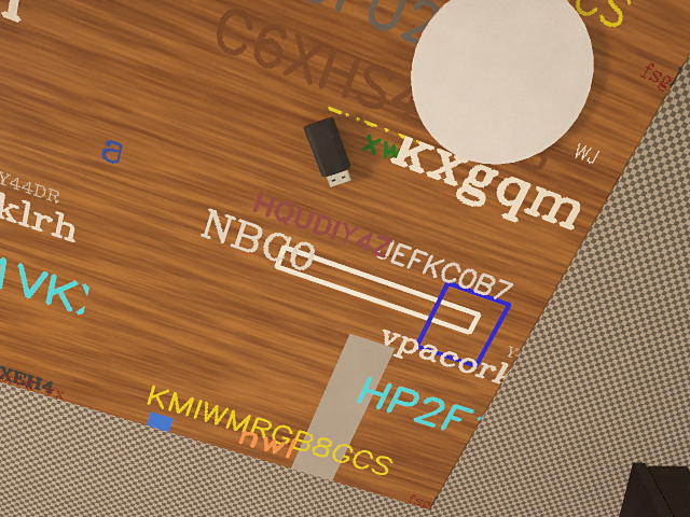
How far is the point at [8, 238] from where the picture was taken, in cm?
38.4cm

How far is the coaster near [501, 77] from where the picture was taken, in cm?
33.2cm

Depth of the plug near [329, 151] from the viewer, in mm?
346mm

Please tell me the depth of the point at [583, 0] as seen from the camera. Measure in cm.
32.0cm

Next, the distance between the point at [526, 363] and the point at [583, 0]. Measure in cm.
96.0cm

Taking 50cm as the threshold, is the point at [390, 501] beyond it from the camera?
yes

